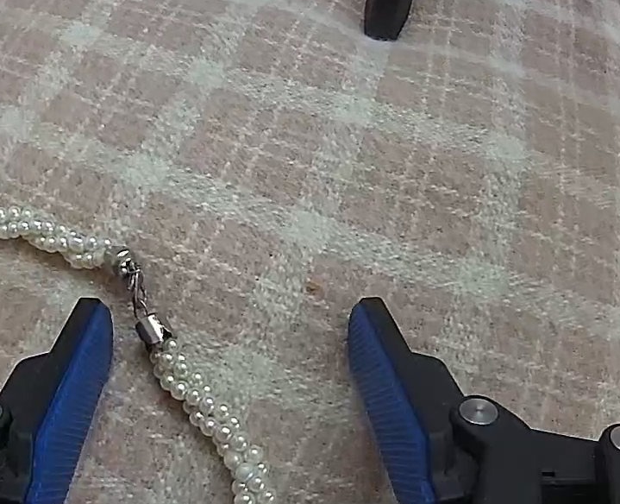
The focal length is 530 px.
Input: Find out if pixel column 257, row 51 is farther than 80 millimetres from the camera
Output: yes
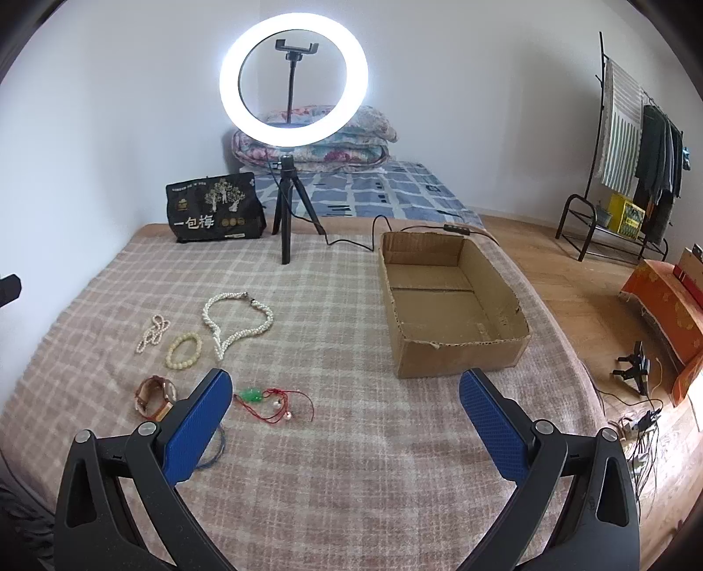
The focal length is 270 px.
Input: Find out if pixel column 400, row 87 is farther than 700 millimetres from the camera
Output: yes
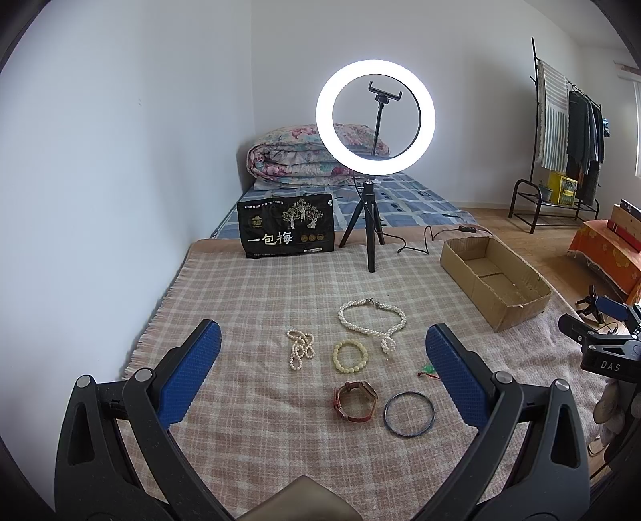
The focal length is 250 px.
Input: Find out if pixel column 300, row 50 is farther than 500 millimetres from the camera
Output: yes
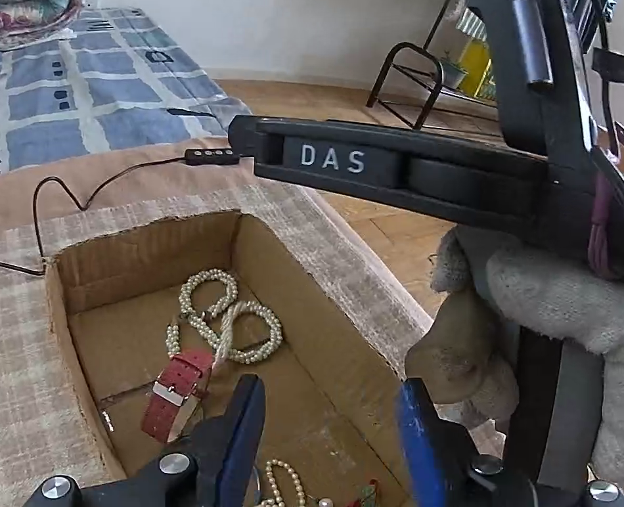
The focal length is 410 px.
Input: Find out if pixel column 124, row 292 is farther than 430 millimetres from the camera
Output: no
